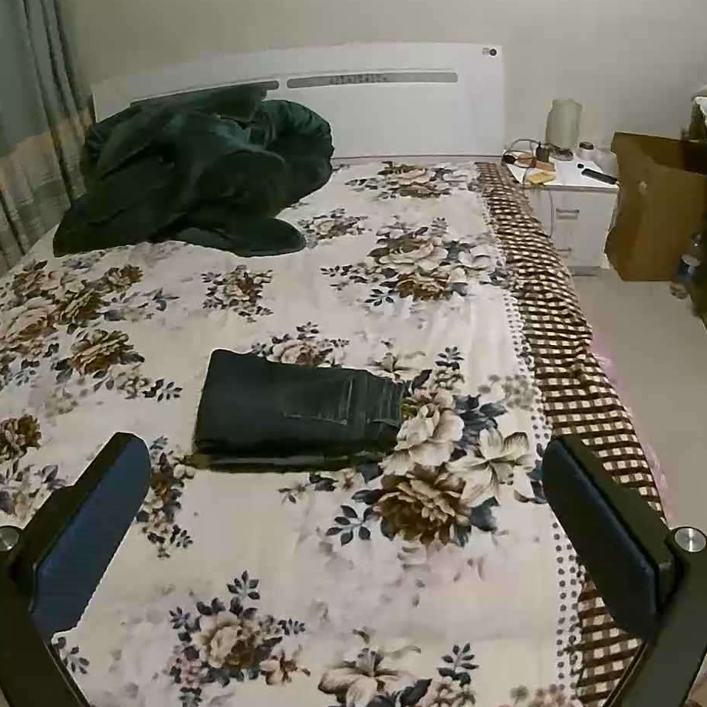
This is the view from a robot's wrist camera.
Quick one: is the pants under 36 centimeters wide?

Yes

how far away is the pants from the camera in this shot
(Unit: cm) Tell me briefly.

I'd estimate 74.8 centimeters.

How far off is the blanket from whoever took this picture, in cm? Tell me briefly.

I'd say 129.9 centimeters.

